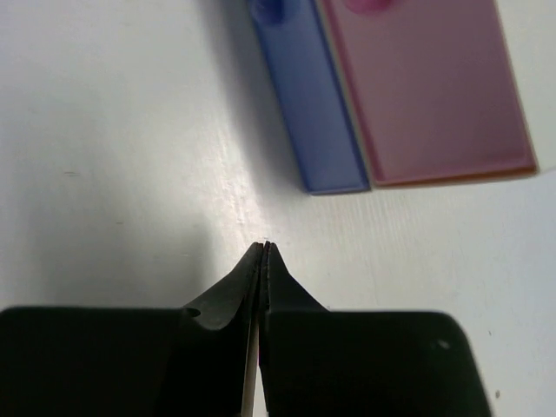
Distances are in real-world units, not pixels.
The distance from the spot at pixel (294,229) to the spot at pixel (177,38) is 15 cm.
Comparing the spot at pixel (177,38) with the spot at pixel (354,143), the object at greater depth is the spot at pixel (177,38).
The spot at pixel (508,284) and the spot at pixel (540,292) sit about 4 cm from each other.
The spot at pixel (166,200) lies at roughly 21 cm from the camera.
